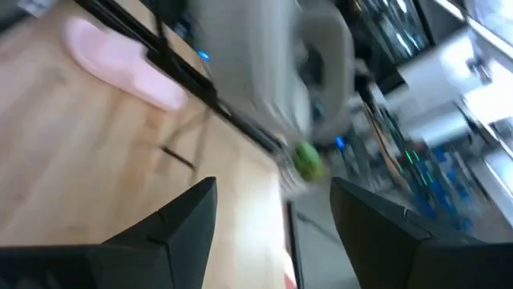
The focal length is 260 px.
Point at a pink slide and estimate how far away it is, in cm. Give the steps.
Position in the image: (109, 54)
Edges: (115, 86), (137, 41)
Size in the image = sqrt((137 - 115)**2 + (86 - 41)**2) = 50 px
True size ~ 9.9 cm
Distance = focal length * true size / size in the image = 260 * 9.9 / 50 = 51.5 cm
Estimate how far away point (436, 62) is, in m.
4.227
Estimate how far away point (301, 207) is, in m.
2.743
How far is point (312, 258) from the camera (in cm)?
243.8
